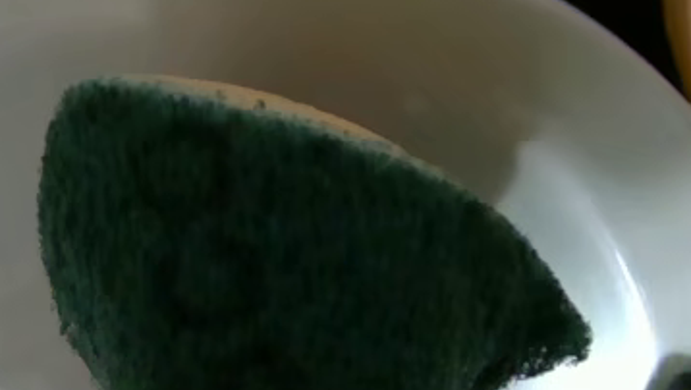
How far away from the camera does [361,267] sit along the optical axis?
0.063 m

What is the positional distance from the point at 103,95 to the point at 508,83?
0.049 metres

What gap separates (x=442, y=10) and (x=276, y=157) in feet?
0.095

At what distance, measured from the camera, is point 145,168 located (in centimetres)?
6.2

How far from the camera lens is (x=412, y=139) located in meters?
0.087

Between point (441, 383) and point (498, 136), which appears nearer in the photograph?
point (441, 383)

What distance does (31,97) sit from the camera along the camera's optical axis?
2.90 inches

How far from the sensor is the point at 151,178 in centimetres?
6.2

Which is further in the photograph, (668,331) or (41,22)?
(668,331)

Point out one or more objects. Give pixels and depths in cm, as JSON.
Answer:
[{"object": "dark green sponge", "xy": [282, 338], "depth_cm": 6.2}]

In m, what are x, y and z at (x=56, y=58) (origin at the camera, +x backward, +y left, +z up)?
(-0.073, 0.034, 0.016)

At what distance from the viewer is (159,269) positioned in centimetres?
6.2

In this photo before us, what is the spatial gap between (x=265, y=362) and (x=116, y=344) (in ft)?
0.053

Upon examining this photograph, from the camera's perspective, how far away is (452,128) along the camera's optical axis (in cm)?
8.7

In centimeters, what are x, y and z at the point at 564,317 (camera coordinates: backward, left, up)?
(-7.4, -2.5, -1.4)

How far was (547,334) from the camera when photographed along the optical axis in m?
0.073
